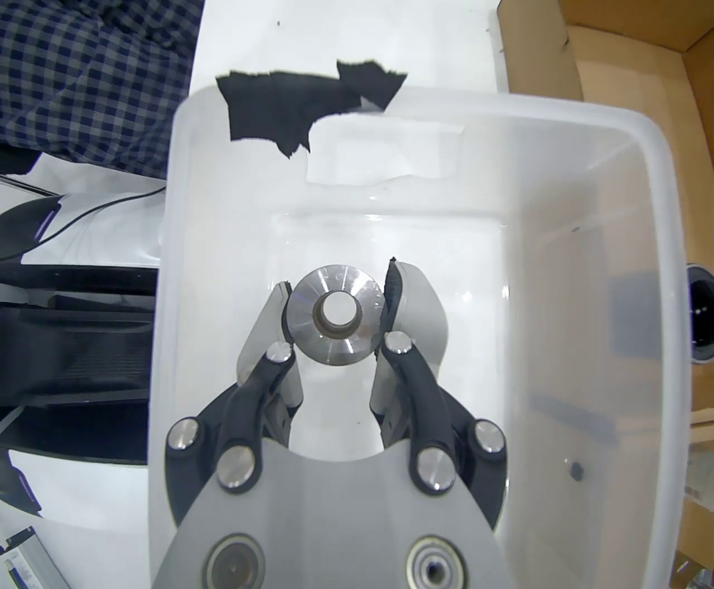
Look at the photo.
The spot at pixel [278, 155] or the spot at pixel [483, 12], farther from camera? The spot at pixel [483, 12].
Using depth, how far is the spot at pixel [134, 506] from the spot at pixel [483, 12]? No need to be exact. 77 cm.
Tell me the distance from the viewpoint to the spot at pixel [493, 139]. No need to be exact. 11 cm.
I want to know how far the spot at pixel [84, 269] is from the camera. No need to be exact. 41 cm.
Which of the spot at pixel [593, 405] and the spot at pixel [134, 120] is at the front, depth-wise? The spot at pixel [593, 405].
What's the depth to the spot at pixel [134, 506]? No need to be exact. 39 cm.
